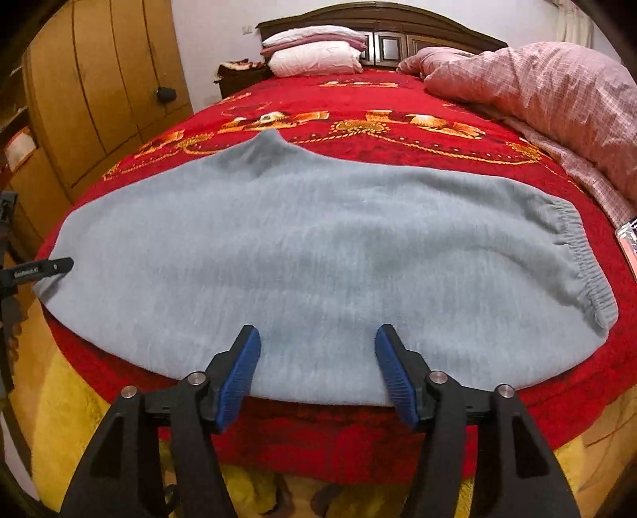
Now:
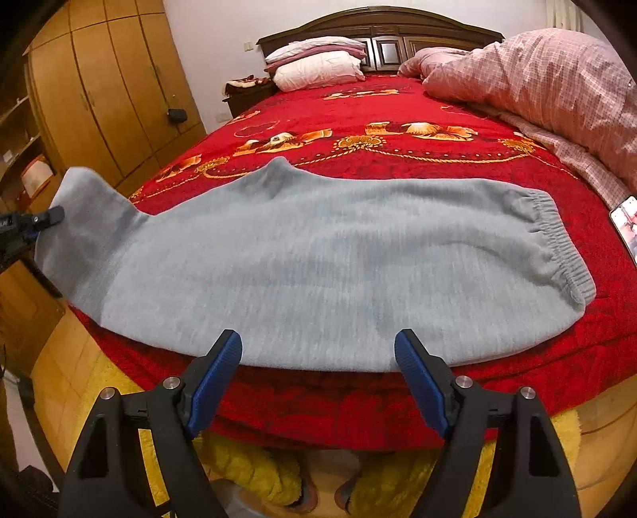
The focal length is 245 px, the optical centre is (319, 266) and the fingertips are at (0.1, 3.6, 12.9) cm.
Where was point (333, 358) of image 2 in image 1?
[335, 388]
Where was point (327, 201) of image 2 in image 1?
[326, 184]
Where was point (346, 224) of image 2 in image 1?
[351, 214]
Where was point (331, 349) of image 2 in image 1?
[331, 378]
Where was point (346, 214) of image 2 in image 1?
[350, 202]
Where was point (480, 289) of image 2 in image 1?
[508, 307]
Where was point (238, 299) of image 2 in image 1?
[210, 302]
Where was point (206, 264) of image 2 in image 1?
[173, 253]
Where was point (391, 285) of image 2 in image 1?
[407, 298]
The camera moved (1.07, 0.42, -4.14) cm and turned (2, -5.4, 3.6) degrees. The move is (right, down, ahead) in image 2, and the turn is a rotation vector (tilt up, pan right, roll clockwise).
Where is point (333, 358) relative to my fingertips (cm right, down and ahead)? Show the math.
Match in image 1: (335, 388)
Lens distortion: too large to triangulate
Depth by eye ≈ 13.6 cm
Right of the camera ≈ 0.9 cm
Down from the camera ≈ 5.3 cm
From the fingertips = (right, down, depth) - fingertips = (0.9, 5.3, 13.6) - (0.1, 3.6, 12.9) = (0.8, 1.7, 0.7) cm
Between the fingers? maybe
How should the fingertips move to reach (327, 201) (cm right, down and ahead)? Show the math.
Match in image 1: (326, 184)
Lens distortion: small
With the camera's turn undone = (326, 184) rotated by (-2, 5.4, -3.6) degrees = (344, 192)
Parallax in x = 344 - 327 = 17 px
Pixels from centre = 344 - 319 = 25 px
Depth = (focal length × move right - pixels from centre × move ahead) / parallax = (245 × 1.07 - 25 × (-4.14)) / 17 = (262.15 - (-103.5)) / 17 = 365.65 / 17 = 21.5 cm
Right of the camera = (x - centre x) × depth / focal length = (327 - 319) × 21.5 / 245 = 0.7 cm
Down from the camera = (y - centre y) × depth / focal length = (201 - 266) × 21.5 / 245 = -5.7 cm
From the fingertips = (right, down, depth) - fingertips = (0.7, -5.7, 21.5) - (0.1, 3.6, 12.9) = (0.6, -9.3, 8.6) cm
Between the fingers? no
